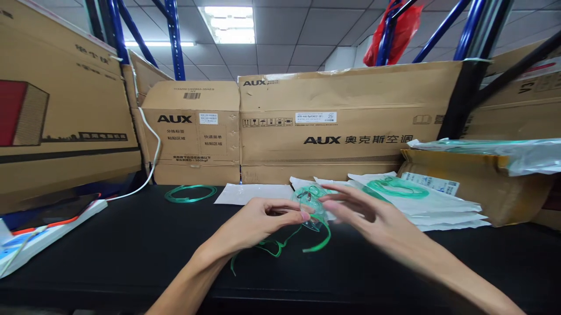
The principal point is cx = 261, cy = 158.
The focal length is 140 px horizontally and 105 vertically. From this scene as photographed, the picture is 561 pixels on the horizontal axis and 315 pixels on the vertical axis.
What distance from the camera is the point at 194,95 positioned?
1.687 feet

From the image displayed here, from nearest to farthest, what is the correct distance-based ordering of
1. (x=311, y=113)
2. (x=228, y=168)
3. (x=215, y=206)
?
1. (x=215, y=206)
2. (x=311, y=113)
3. (x=228, y=168)

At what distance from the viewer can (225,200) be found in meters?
0.411

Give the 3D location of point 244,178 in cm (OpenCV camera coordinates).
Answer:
(-7.1, 10.7, 56.0)

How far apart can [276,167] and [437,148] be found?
1.572 feet

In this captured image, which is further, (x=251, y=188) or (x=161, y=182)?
(x=161, y=182)

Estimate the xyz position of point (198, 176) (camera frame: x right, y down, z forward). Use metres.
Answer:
(-0.259, 0.100, 0.557)

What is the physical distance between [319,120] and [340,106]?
9.4 cm

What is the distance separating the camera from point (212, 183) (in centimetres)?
56.1

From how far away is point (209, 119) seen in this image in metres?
0.498

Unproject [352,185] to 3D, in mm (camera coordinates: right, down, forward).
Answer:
(340, 136, 523)

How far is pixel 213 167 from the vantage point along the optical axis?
54.7 cm

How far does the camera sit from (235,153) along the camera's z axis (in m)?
0.534

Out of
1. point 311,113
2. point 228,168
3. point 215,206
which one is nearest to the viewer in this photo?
point 215,206

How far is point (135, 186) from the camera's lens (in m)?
0.537

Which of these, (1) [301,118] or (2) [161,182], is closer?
(1) [301,118]

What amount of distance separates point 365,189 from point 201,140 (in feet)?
2.077

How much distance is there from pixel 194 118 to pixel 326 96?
477 mm

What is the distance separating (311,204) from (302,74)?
56.7 cm

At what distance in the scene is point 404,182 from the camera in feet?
1.516

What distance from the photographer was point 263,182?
0.562 metres

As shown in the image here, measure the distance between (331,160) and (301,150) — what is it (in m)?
0.131
